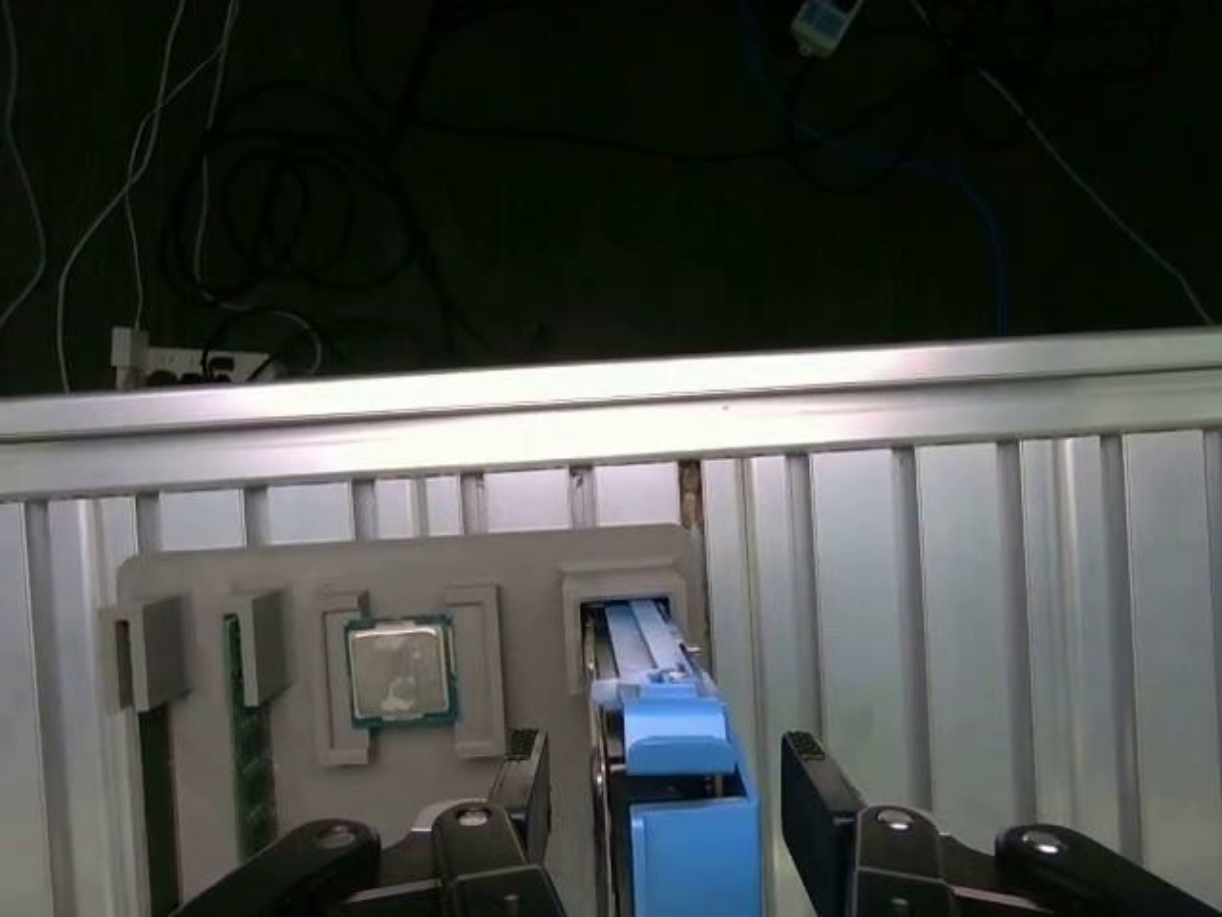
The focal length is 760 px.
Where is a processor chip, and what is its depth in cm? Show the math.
Position in the image: (401, 658)
Opposite edges: (397, 619), (405, 725)
Size in pixels = √((405 - 397)² + (725 - 619)²) = 106 px
Actual size ≈ 3.7 cm
Distance = focal length · actual size / size in pixels = 760 · 3.7 / 106 = 26.5 cm
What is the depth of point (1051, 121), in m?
1.140
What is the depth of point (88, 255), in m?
1.104
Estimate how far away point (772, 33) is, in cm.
112.4
